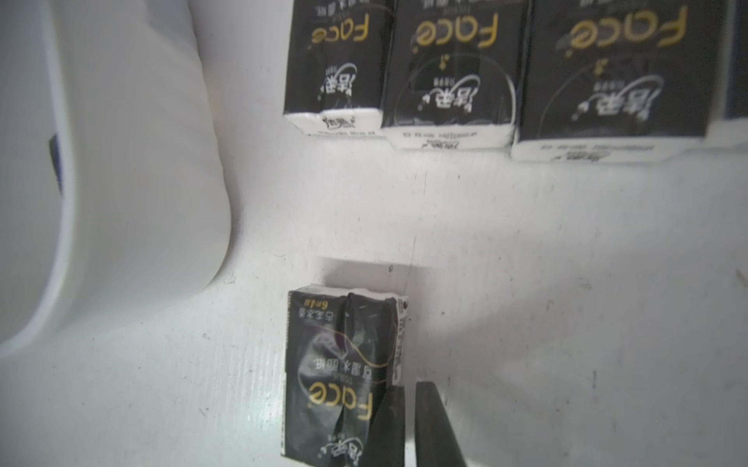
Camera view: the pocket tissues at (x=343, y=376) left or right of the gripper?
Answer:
left
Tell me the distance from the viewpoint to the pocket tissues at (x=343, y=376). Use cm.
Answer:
8.6
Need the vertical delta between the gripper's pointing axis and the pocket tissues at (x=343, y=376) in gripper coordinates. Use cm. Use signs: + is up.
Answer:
+1.2
